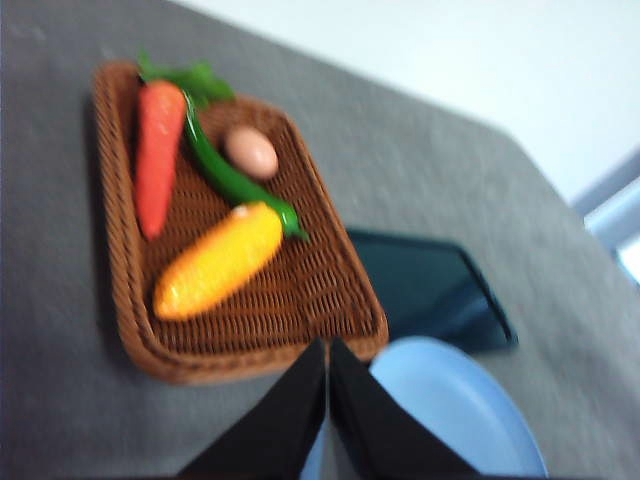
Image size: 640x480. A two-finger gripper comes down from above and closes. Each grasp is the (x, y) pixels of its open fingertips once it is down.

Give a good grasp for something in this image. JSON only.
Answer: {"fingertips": [[181, 243], [249, 300]]}

